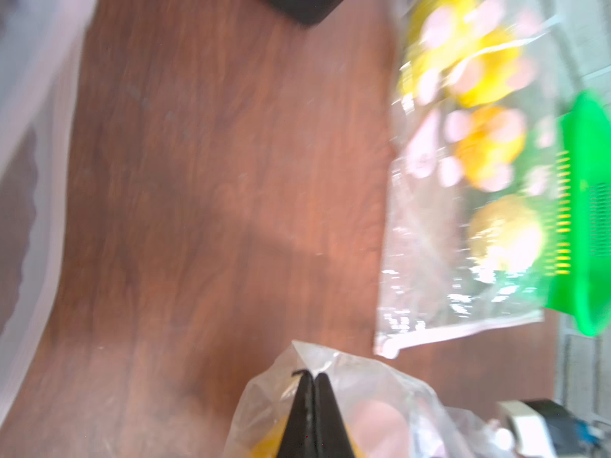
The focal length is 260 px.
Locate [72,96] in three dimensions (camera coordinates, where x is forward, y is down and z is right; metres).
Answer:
(0.121, -0.056, -0.104)

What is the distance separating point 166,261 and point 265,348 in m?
0.08

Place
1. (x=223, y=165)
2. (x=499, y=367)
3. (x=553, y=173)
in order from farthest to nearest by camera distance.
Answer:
(x=499, y=367), (x=553, y=173), (x=223, y=165)

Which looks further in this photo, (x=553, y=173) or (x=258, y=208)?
(x=553, y=173)

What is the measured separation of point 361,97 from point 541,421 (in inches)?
11.94

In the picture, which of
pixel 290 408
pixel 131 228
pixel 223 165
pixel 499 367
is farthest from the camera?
pixel 499 367

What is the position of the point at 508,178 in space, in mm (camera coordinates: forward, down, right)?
(235, -45, 192)

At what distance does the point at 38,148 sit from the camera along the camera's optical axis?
11.5cm

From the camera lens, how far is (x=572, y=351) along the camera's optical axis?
511 mm

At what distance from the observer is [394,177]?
239mm

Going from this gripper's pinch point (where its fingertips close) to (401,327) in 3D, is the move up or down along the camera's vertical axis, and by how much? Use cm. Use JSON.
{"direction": "down", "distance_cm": 3.6}

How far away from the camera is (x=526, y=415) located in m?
0.21

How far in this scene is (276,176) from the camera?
0.576 feet

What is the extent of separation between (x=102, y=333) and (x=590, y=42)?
0.64 metres

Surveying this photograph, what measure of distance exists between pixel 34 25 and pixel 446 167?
29.2 centimetres

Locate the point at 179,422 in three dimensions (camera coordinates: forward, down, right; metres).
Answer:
(0.140, 0.098, -0.068)

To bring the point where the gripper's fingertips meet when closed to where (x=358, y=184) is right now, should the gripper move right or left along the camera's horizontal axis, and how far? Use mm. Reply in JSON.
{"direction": "right", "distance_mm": 41}

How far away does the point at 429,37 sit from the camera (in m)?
0.21

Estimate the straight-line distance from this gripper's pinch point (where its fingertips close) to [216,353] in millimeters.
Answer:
82

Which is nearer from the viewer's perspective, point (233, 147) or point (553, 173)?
point (233, 147)

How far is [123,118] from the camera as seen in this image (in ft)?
0.43

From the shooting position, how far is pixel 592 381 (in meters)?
0.48

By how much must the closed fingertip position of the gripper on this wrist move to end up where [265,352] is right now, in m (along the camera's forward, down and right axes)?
(0.073, 0.023, -0.030)

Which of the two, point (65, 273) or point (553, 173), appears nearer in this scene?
point (65, 273)

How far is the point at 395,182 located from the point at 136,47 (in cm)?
20.3

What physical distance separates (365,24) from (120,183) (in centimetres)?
22.6

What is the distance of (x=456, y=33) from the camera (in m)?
0.21
